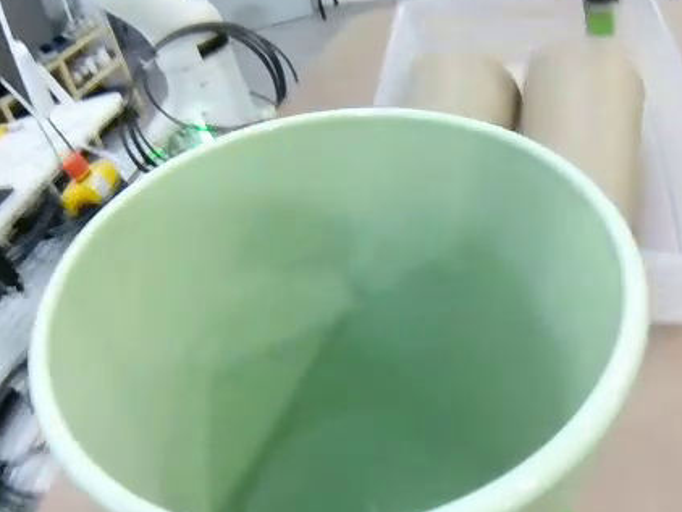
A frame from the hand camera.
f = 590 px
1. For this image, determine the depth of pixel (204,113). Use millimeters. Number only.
834
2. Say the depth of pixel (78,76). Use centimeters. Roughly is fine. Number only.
313
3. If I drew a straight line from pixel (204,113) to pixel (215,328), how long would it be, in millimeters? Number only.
770
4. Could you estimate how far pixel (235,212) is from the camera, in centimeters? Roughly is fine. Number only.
12
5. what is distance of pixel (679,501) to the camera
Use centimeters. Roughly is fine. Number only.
23
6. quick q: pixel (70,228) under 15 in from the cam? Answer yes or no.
no
